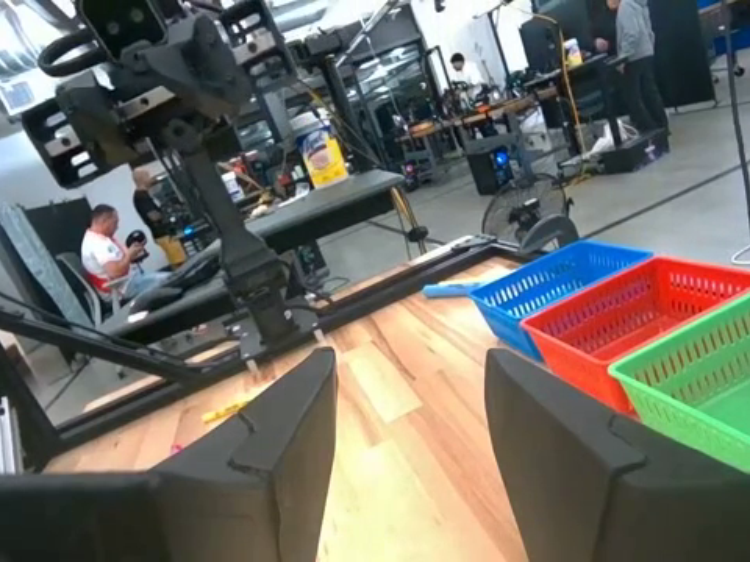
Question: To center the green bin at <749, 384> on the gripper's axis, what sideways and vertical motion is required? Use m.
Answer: Move 0.258 meters to the right and 0.133 meters down.

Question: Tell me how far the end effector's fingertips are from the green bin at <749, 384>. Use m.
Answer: The gap is 0.358 meters.

